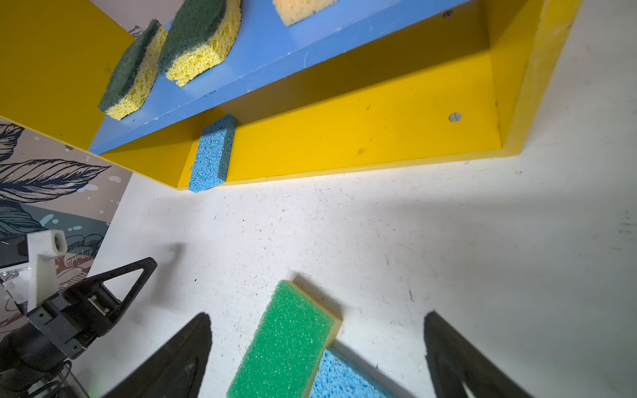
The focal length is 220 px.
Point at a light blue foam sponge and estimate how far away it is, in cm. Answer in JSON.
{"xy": [209, 169], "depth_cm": 35.8}
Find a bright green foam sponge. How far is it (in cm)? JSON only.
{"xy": [297, 329], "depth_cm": 19.8}
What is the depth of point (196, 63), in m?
0.177
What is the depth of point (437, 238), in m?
0.186
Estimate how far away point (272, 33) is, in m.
0.147
